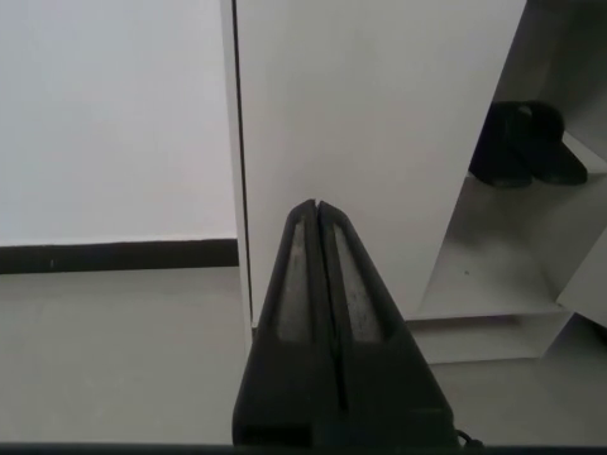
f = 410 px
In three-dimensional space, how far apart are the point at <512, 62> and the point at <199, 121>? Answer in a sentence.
The point at <512, 62> and the point at <199, 121> sit about 19.6 inches from each other.
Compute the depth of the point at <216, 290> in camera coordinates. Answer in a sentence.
The range from the camera to the point at <216, 290> is 31.4 inches.
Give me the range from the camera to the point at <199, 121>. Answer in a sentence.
Looking through the camera, the point at <199, 121> is about 25.8 inches away.
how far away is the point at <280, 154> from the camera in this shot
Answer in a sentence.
From the lens, the point at <280, 154> is about 15.7 inches away.
